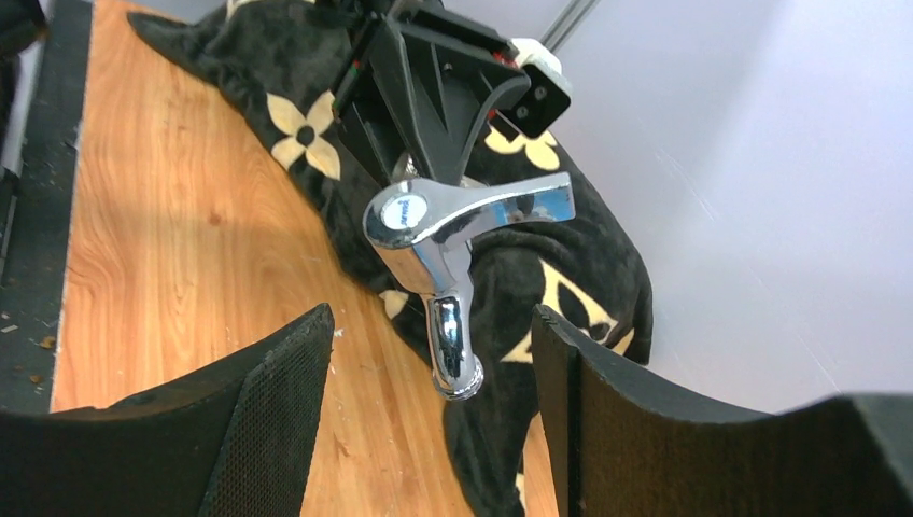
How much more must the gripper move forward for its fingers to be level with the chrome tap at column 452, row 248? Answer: 1.6 cm
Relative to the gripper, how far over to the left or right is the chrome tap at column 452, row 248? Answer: right 0.6 cm
